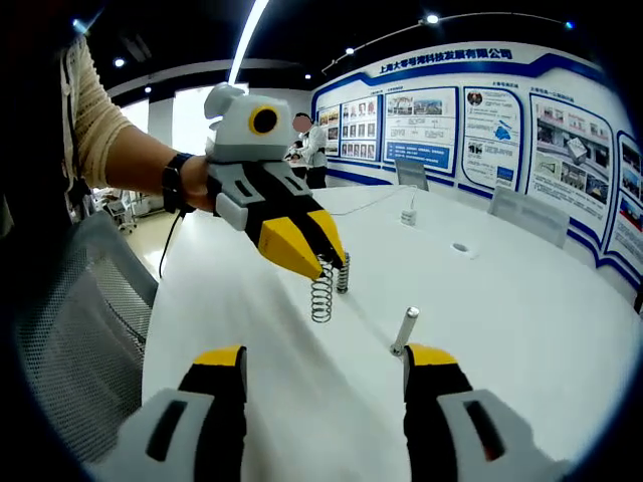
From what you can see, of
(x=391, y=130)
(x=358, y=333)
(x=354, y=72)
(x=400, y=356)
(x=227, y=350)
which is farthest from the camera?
(x=354, y=72)

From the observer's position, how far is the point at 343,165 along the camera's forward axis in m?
3.742

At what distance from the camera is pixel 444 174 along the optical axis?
6.599 ft

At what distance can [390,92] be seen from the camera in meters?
2.257

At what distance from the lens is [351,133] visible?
327.5cm

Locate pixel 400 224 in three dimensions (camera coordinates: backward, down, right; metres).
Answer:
(-0.545, -0.062, 0.199)

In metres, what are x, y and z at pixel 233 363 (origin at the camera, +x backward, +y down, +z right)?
(-0.079, 0.052, -0.042)

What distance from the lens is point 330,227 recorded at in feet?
0.513

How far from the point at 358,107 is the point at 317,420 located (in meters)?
3.730

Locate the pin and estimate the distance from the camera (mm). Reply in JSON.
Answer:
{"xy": [404, 329], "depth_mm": 175}

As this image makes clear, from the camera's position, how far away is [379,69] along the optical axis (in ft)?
7.345

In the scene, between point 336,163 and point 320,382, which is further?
point 336,163

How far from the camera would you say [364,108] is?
9.198 ft

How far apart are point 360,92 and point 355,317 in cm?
364.5

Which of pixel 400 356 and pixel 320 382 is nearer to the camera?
pixel 320 382

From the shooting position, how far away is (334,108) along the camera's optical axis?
3.491 metres

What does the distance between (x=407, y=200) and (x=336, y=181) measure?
3.479 m

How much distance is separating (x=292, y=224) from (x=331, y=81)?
4.592m

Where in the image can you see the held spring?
(322, 291)
